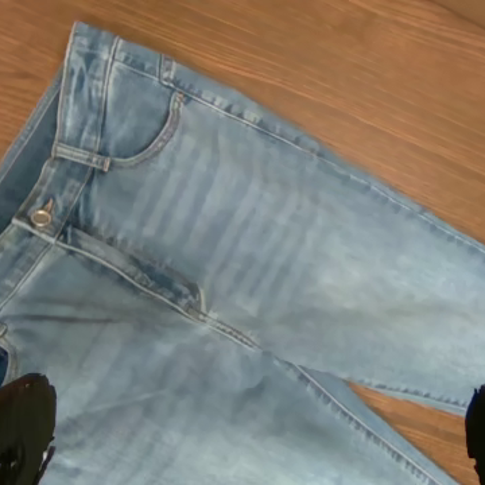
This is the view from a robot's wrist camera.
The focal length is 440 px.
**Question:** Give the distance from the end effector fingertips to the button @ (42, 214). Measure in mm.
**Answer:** 366 millimeters

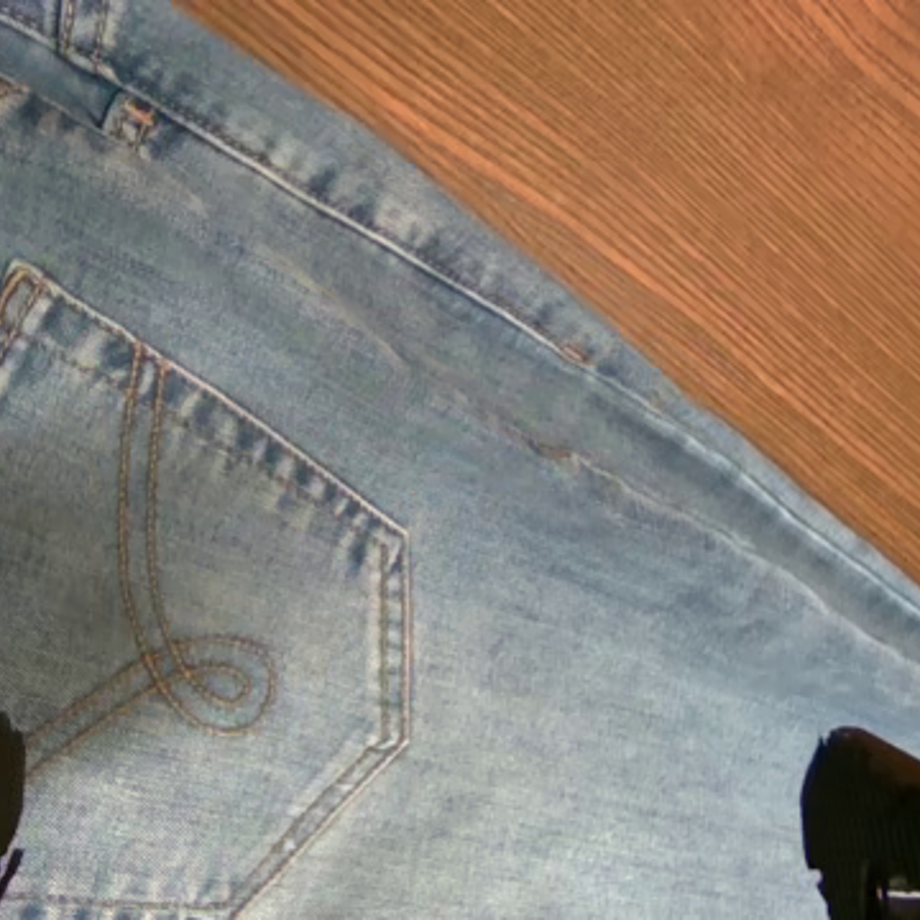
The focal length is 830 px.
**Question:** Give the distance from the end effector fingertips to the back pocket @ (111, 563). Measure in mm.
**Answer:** 148 millimeters

